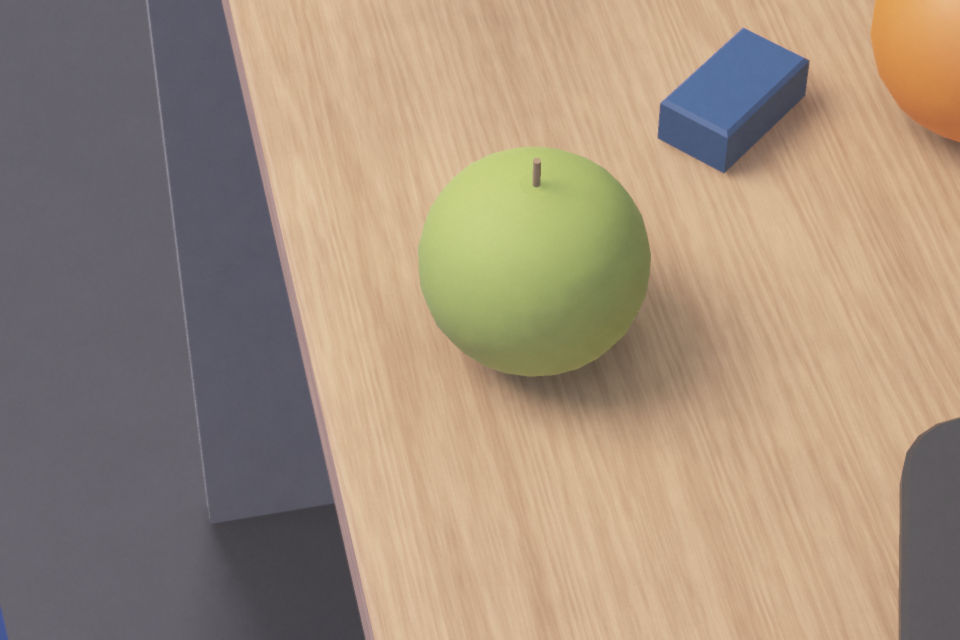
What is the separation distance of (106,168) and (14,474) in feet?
1.067

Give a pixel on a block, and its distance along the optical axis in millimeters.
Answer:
(733, 99), 876 millimeters

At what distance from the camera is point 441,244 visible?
2.566 ft

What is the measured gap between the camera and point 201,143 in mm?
1564

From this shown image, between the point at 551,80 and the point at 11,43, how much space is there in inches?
53.42

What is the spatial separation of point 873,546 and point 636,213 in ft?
0.414

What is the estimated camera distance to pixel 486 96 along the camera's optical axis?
0.906 m

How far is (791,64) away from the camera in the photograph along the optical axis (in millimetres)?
888

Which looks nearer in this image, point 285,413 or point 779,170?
point 779,170

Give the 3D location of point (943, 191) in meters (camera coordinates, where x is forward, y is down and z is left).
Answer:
(0.874, -0.044, -0.160)

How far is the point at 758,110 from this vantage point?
2.872 ft

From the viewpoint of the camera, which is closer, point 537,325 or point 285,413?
point 537,325

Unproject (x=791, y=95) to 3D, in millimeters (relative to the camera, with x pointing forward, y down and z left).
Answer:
(893, -79, -110)

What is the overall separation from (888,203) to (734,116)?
6.1cm

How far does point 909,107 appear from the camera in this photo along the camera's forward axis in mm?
867

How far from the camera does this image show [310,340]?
0.827 metres

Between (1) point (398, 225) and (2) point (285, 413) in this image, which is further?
(2) point (285, 413)

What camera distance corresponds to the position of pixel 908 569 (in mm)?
752
